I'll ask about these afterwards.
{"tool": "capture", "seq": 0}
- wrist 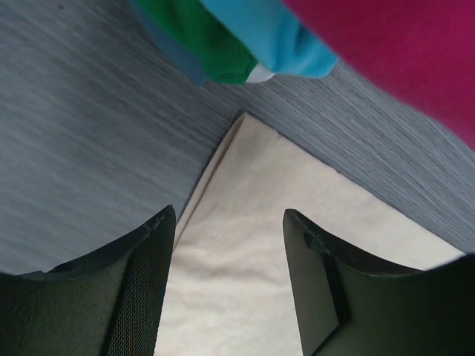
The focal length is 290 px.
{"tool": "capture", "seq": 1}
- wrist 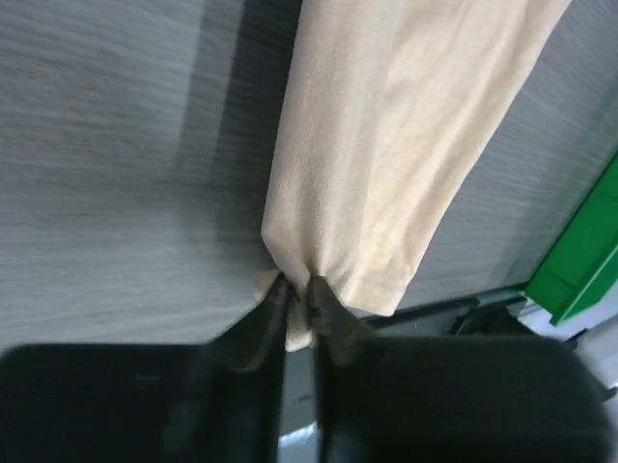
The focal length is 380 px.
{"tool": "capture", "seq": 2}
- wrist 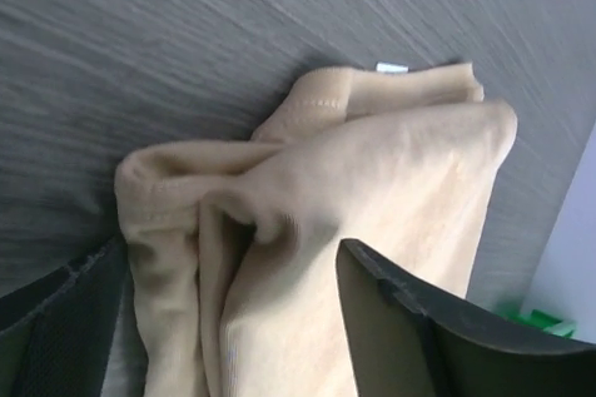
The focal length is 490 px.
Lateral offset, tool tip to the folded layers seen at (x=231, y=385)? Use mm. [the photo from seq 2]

Left by 1mm.

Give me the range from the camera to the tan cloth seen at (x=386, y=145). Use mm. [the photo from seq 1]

213mm.

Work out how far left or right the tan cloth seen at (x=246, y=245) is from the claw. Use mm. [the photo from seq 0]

Right by 9mm.

